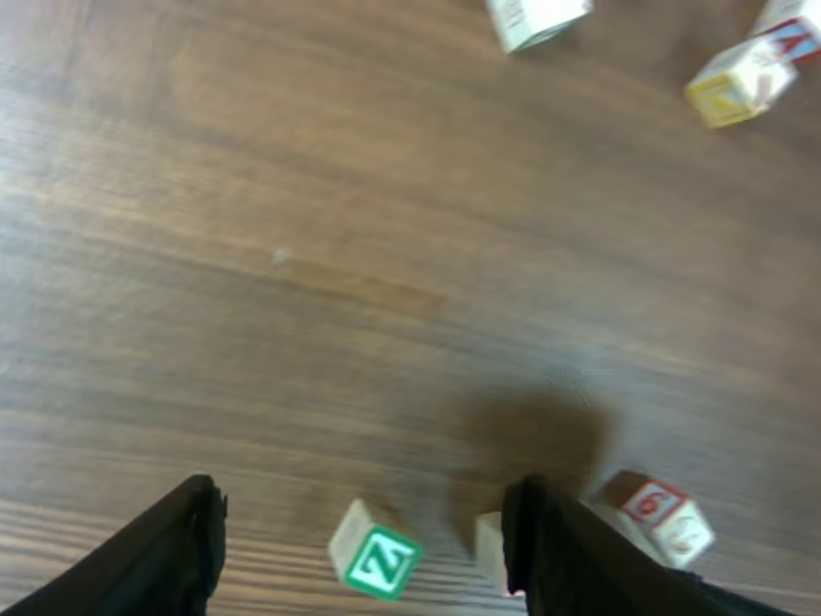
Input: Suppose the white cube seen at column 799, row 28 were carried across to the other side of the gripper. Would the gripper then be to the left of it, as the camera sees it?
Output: no
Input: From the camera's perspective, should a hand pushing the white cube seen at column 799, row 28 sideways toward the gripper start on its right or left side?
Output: right
